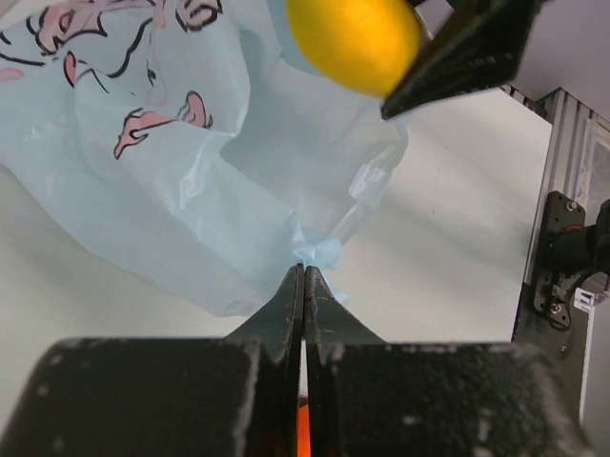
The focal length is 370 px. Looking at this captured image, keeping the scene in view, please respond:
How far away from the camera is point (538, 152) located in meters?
0.597

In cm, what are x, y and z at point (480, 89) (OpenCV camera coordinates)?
(10.6, -8.7, 22.7)

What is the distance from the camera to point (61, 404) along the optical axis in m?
0.031

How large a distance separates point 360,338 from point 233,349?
0.049 meters

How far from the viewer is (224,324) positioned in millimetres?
379

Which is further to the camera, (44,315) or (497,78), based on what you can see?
(44,315)

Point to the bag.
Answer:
(181, 181)

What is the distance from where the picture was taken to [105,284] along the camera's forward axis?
354 millimetres

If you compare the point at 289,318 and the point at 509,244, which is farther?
the point at 509,244

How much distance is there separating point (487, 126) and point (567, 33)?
19.0 cm

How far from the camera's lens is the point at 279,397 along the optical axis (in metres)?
0.053

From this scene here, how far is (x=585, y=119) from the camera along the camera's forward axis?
65.5 cm

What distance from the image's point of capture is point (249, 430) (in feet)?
0.114

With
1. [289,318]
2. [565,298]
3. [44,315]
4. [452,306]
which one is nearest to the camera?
[289,318]

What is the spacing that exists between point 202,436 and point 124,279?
0.374m

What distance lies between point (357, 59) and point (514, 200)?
0.462 meters

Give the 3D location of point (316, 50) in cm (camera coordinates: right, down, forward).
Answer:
(0.4, -9.3, 19.1)

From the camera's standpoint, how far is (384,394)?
32 mm
